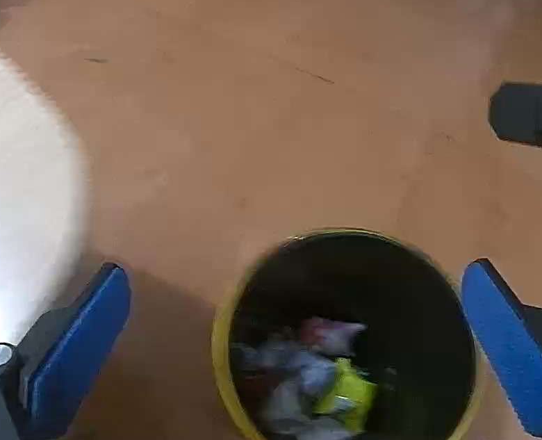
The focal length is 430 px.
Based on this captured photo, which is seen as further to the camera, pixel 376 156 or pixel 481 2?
pixel 481 2

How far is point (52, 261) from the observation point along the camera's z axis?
15.3cm

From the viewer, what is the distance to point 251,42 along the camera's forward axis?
0.973 meters

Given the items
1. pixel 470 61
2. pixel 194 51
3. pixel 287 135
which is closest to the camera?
pixel 287 135

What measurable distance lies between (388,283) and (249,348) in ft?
0.670

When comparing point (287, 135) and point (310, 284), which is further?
point (287, 135)

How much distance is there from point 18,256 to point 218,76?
0.798 metres

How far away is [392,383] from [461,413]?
16.8 centimetres

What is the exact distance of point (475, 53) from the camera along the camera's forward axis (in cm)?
115.1

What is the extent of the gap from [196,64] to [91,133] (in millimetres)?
297

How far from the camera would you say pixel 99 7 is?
3.180ft

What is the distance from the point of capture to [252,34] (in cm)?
99.4

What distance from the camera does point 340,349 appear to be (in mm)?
530

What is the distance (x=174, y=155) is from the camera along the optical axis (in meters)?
0.745

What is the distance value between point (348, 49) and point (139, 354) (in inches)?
34.29

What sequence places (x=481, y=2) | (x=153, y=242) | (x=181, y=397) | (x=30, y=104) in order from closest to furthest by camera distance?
(x=30, y=104)
(x=181, y=397)
(x=153, y=242)
(x=481, y=2)

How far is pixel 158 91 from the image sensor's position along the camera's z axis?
2.720 feet

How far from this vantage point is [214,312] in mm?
605

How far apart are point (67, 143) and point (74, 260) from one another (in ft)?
0.203

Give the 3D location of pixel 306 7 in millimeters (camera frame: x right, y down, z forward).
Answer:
(100, -601, 1111)

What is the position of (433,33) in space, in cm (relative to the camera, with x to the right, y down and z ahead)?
(50.4, -56.3, 116.2)

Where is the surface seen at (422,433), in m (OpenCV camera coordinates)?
(0.153, 0.231, 0.391)

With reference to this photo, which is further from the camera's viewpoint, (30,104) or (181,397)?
(181,397)
